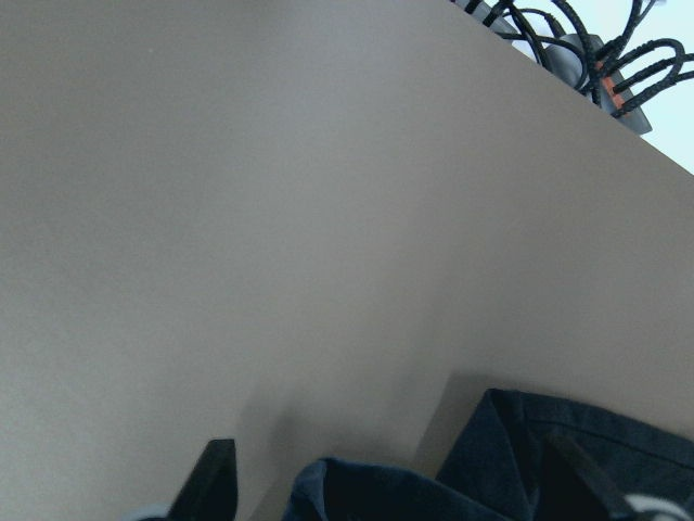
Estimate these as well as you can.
Of point (297,65) and point (656,45), which one is farther from the camera?
=> Point (656,45) is more distant.
Compute the norm of the vector from point (656,45) to point (621,319).
=> I'd say 23.0 cm.
How far is point (671,319) from where the picture was taken?
=> 30.4 cm, roughly.
camera to point (578,464) distance pls
=> The camera is 11.9 cm from point (578,464).
